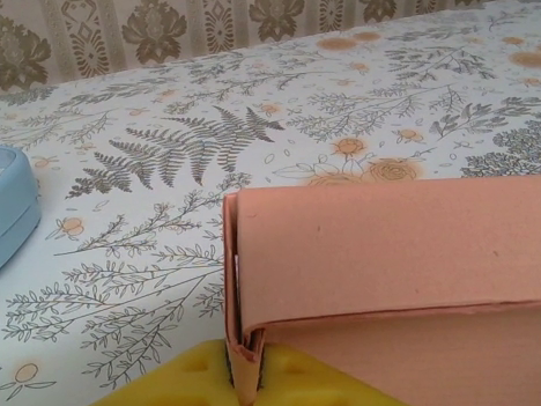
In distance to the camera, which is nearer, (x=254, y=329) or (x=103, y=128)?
(x=254, y=329)

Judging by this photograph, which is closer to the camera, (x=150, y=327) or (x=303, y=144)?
(x=150, y=327)

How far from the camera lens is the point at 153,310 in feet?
0.650

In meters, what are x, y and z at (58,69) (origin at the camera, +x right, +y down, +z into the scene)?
(-0.217, -0.136, 0.444)

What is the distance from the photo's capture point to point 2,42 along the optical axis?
1.343 feet

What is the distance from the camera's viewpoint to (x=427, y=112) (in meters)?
0.347

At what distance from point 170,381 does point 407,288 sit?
0.041m

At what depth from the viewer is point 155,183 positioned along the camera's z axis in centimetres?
27.8

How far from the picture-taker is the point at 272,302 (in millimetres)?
72

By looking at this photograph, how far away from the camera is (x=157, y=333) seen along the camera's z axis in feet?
0.616

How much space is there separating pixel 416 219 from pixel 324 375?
1.30 inches

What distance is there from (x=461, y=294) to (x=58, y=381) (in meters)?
0.159

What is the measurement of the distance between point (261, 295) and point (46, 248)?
198 millimetres

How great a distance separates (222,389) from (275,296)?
1.7 cm

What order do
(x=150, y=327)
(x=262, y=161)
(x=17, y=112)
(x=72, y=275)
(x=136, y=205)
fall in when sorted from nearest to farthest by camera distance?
(x=150, y=327) → (x=72, y=275) → (x=136, y=205) → (x=262, y=161) → (x=17, y=112)

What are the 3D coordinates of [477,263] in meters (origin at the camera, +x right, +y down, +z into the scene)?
(0.034, 0.010, 0.077)

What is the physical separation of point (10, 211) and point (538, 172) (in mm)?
296

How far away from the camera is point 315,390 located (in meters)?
0.071

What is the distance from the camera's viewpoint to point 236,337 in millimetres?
75

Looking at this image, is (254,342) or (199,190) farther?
(199,190)

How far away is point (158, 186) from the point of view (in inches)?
10.81

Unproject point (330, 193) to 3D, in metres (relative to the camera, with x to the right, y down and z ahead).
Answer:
(0.012, -0.002, 0.092)

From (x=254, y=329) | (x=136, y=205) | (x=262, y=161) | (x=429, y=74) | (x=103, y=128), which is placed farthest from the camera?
(x=429, y=74)
